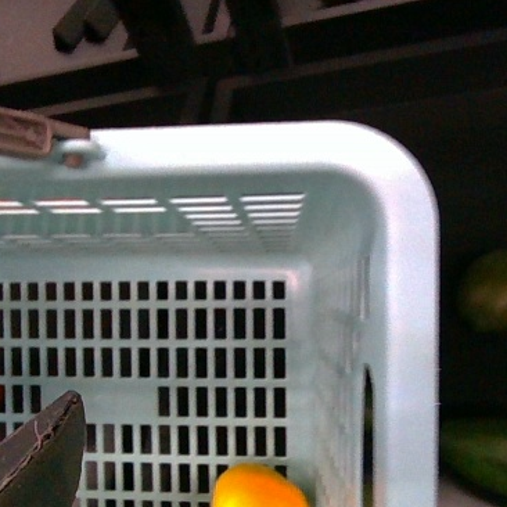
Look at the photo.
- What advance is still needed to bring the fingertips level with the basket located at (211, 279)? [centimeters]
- That'd be 27.4 centimeters.
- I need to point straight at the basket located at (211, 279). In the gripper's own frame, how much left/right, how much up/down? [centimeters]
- Shift 4.8 centimeters left and 12.2 centimeters down.
